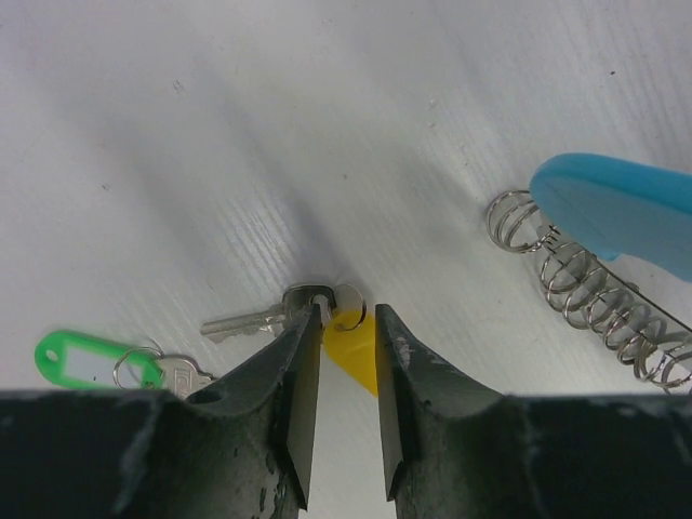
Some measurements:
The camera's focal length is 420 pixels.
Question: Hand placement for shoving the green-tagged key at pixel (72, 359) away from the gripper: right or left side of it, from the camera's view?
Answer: right

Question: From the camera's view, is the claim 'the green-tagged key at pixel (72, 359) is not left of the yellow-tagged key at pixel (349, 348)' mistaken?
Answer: yes

